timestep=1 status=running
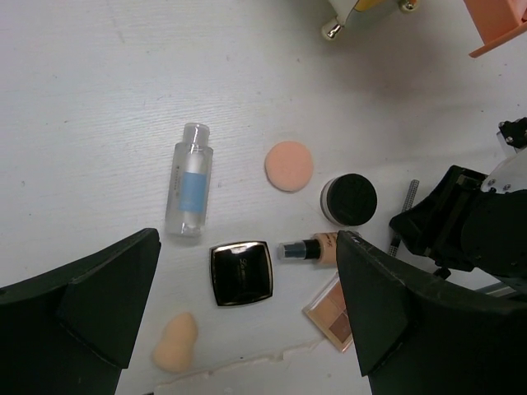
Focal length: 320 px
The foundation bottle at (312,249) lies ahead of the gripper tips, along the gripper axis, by 10.4 cm.
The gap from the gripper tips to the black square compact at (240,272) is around 20.7 cm.
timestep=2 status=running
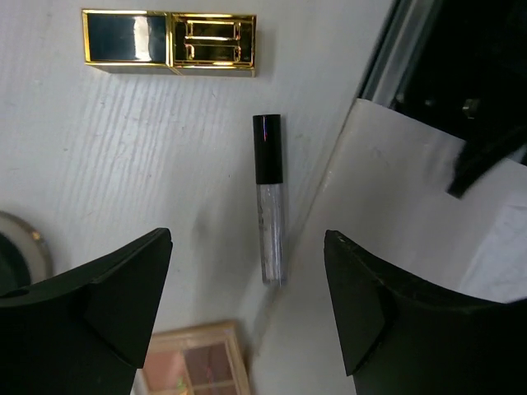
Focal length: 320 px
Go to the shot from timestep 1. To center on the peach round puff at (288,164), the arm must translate right.
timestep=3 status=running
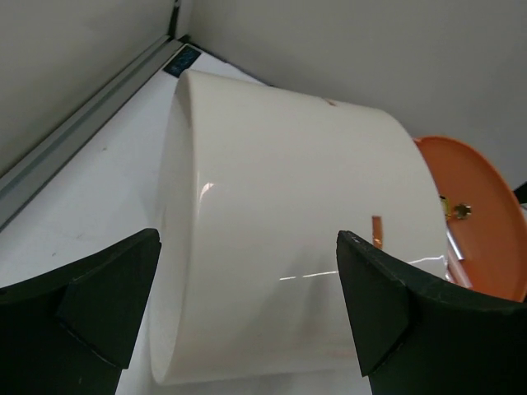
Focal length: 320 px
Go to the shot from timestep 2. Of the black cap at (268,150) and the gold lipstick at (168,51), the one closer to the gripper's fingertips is the black cap.
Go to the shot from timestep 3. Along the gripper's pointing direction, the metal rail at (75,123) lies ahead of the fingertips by 28.0 cm.
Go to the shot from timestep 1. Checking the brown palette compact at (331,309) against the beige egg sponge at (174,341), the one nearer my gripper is the beige egg sponge.
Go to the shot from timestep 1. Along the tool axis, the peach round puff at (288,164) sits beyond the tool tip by 19.5 cm.
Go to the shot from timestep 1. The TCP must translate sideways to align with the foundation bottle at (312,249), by 6.6 cm to the right.
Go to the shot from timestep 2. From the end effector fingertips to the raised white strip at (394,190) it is 8.3 cm.
